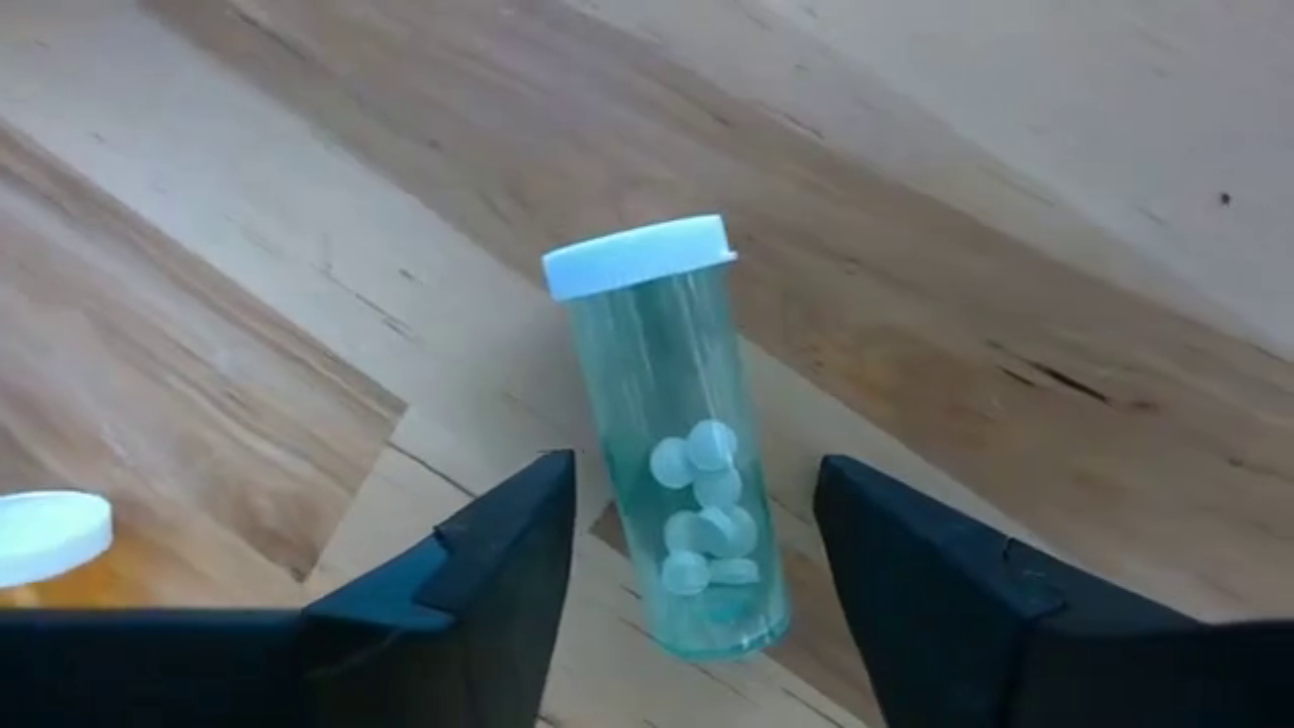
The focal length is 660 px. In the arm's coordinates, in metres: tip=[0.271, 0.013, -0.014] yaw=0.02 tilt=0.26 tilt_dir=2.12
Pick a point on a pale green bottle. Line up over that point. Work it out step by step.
Pale green bottle: at (678, 476)
Going straight down, the gripper lands at: (711, 483)
Offset right in the picture ≈ -0.004 m
Offset up in the picture ≈ 0.004 m
Picture right, in the arm's axes = (cos(yaw), sin(yaw)) = (cos(0.02), sin(0.02)) = (1.000, 0.020)
Picture up, in the arm's axes = (-sin(yaw), cos(yaw)) = (-0.020, 1.000)
Move = offset right × picture right + offset up × picture up = -0.004 × (1.000, 0.020) + 0.004 × (-0.020, 1.000) = (-0.004, 0.004) m
Target = tip + move = (0.271, 0.013) + (-0.004, 0.004) = (0.267, 0.017) m
Distance to move = √((-0.004)² + 0.004²) = 0.006 m
Lined up already (within 0.02 m)? 0.006 < 0.02, so yes
